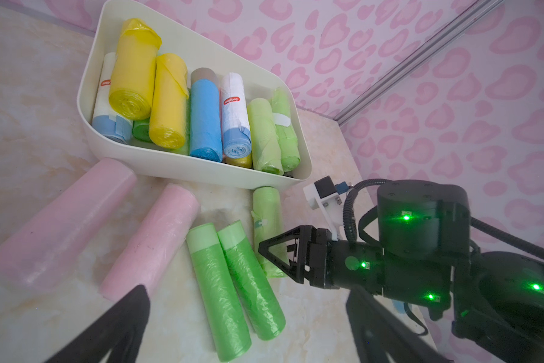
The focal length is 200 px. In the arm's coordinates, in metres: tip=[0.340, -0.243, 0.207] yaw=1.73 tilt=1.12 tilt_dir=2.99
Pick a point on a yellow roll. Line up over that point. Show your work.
Yellow roll: pixel (140, 40)
Going straight down, the gripper lands at: (156, 308)
Gap right in the image: about -0.106 m
Gap up in the image: about 0.287 m
Image right, in the arm's axes = (cos(yaw), sin(yaw)) = (cos(1.73), sin(1.73)) = (-0.159, 0.987)
Image up, in the arm's axes = (-sin(yaw), cos(yaw)) = (-0.987, -0.159)
Move = gap right * image right + gap up * image up = -0.106 * (-0.159, 0.987) + 0.287 * (-0.987, -0.159) = (-0.266, -0.150) m
New position = tip + move = (0.340, -0.243) + (-0.266, -0.150) = (0.074, -0.393) m
Length of the move = sqrt((-0.266)^2 + (-0.150)^2) = 0.305 m
Lined up already (within 0.02 m)? 0.305 >= 0.02, so no
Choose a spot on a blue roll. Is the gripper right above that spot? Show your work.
Blue roll: pixel (204, 96)
Going straight down, the gripper lands at: (156, 308)
Gap right in the image: about -0.008 m, ignoring height (the point only appears right of the landing spot because of the viewpoint)
Gap up in the image: about 0.253 m
Image right, in the arm's axes = (cos(yaw), sin(yaw)) = (cos(1.73), sin(1.73)) = (-0.159, 0.987)
Image up, in the arm's axes = (-sin(yaw), cos(yaw)) = (-0.987, -0.159)
Move = gap right * image right + gap up * image up = -0.008 * (-0.159, 0.987) + 0.253 * (-0.987, -0.159) = (-0.248, -0.048) m
New position = tip + move = (0.340, -0.243) + (-0.248, -0.048) = (0.092, -0.291) m
Length of the move = sqrt((-0.248)^2 + (-0.048)^2) = 0.253 m
Lined up (within 0.02 m)? 0.253 >= 0.02, so no
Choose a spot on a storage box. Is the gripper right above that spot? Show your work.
Storage box: pixel (200, 52)
Going straight down, the gripper lands at: (156, 308)
Gap right in the image: about -0.023 m, ignoring height (the point only appears right of the landing spot because of the viewpoint)
Gap up in the image: about 0.394 m
Image right, in the arm's axes = (cos(yaw), sin(yaw)) = (cos(1.73), sin(1.73)) = (-0.159, 0.987)
Image up, in the arm's axes = (-sin(yaw), cos(yaw)) = (-0.987, -0.159)
Move = gap right * image right + gap up * image up = -0.023 * (-0.159, 0.987) + 0.394 * (-0.987, -0.159) = (-0.385, -0.085) m
New position = tip + move = (0.340, -0.243) + (-0.385, -0.085) = (-0.045, -0.328) m
Length of the move = sqrt((-0.385)^2 + (-0.085)^2) = 0.394 m
Lined up (within 0.02 m)? 0.394 >= 0.02, so no
